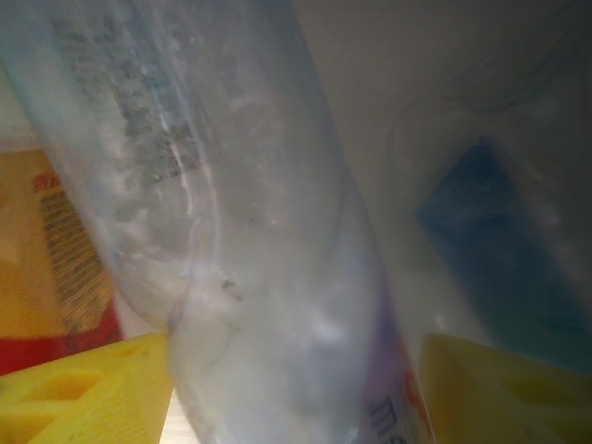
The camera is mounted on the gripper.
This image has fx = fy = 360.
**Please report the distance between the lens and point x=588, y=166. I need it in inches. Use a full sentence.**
The distance from the camera to point x=588, y=166 comes out to 4.0 inches.

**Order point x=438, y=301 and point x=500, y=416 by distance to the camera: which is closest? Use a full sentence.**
Checking point x=438, y=301 against point x=500, y=416, the one with less depth is point x=500, y=416.

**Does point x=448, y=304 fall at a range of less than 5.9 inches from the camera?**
yes

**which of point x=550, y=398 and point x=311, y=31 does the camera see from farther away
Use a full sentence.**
From the camera's viewpoint, the farther of point x=550, y=398 and point x=311, y=31 is point x=311, y=31.

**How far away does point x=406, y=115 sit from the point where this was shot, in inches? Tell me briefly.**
Point x=406, y=115 has a depth from the camera of 3.9 inches.

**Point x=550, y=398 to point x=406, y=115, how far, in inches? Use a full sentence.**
Measured in 3D, the distance from point x=550, y=398 to point x=406, y=115 is 2.9 inches.

